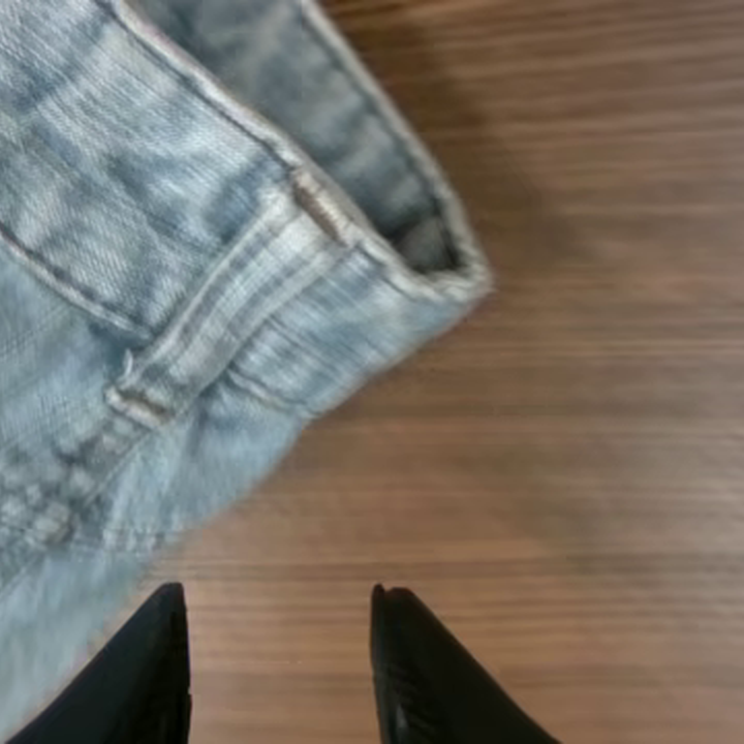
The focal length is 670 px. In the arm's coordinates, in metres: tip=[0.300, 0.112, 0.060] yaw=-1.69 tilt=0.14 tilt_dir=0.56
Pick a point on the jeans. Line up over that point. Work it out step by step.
Jeans: at (56, 234)
Going straight down, the gripper lands at: (322, 427)
Offset right in the picture ≈ -0.060 m
Offset up in the picture ≈ 0.044 m
Picture right, in the arm's axes = (cos(yaw), sin(yaw)) = (cos(-1.69), sin(-1.69)) = (-0.119, -0.993)
Picture up, in the arm's axes = (-sin(yaw), cos(yaw)) = (0.993, -0.119)
Move = offset right * picture right + offset up * picture up = -0.060 * (-0.119, -0.993) + 0.044 * (0.993, -0.119) = (0.051, 0.054) m
Target = tip + move = (0.300, 0.112) + (0.051, 0.054) = (0.351, 0.166) m
Length of the move = sqrt(0.051^2 + 0.054^2) = 0.074 m
Lined up before moving (within 0.02 m)? 0.074 >= 0.02, so no
